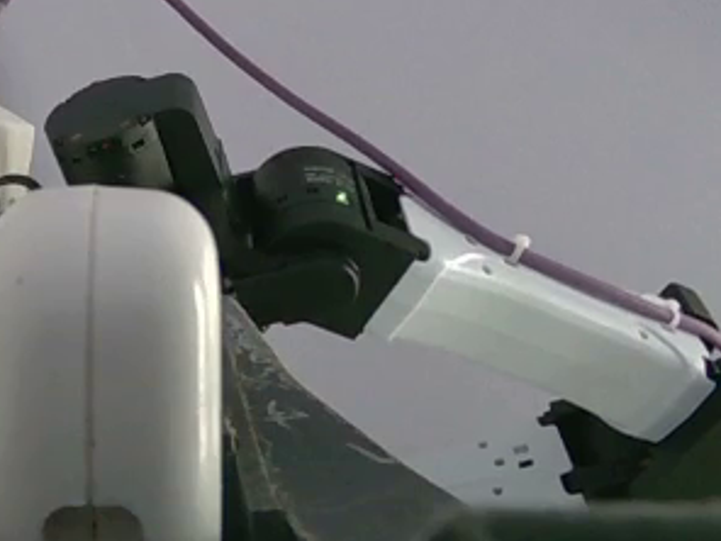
The image puts pixel (66,349) at a depth of 6.9 centimetres.
The range from the camera to pixel (702,420) is 56.9 centimetres.
Of the two, pixel (493,166) and pixel (461,252), the farther is pixel (493,166).
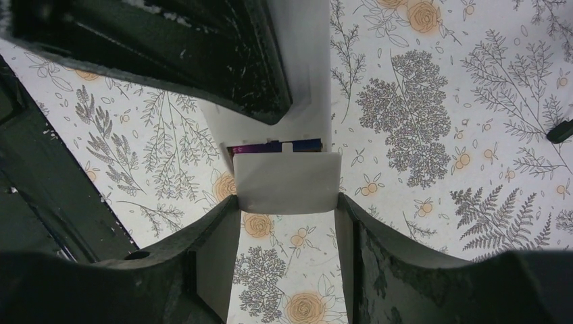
The image puts pixel (199,96) at a depth of 9.9 centimetres.
The range from the camera to pixel (401,126) is 28.0 centimetres.
Of the two, pixel (459,86) and pixel (424,254), the farther is pixel (459,86).
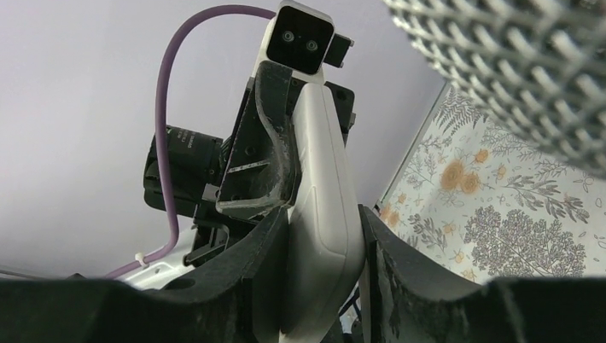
The image puts pixel (293,79) at a depth of 24.6 centimetres.
The range from the camera to pixel (357,44) is 64.1 centimetres.
Of the two, pixel (337,78) and pixel (218,173), the farther is pixel (337,78).
